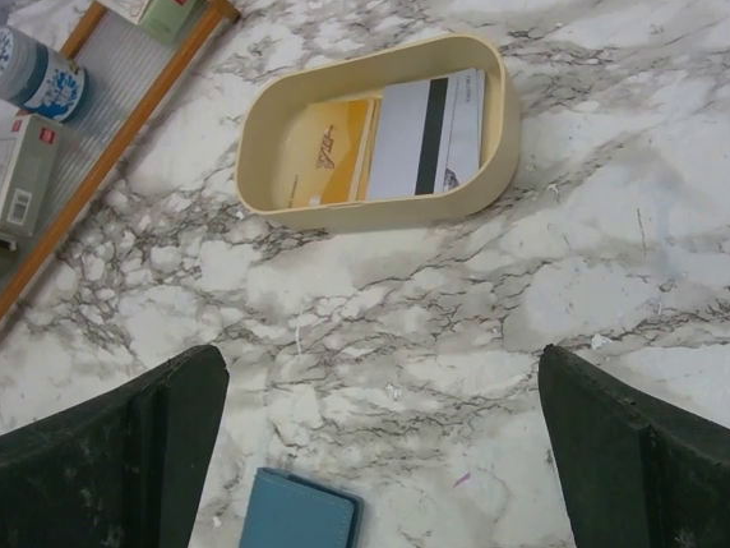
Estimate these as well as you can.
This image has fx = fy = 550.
How far away from the viewer does the spot at (701, 248) sit? Report lengths in inches.
Answer: 10.5 in.
Work out how much farther the spot at (138, 296) lies from the camera than the spot at (480, 515) does. Report lengths in inches.
Answer: 7.3 in.
Looking at this photo, what's the depth of the spot at (476, 239)? Report lengths in inches.
Answer: 13.0 in.
Could you estimate how far the spot at (285, 451) is from the camera? Report lengths in inches.
Answer: 14.3 in.
Figure out whether the spot at (23, 156) or the spot at (347, 408) is nearer the camera.
Answer: The spot at (347, 408).
How far is the spot at (480, 515) to the spot at (701, 248)? Report lengths in inches.
Answer: 7.1 in.
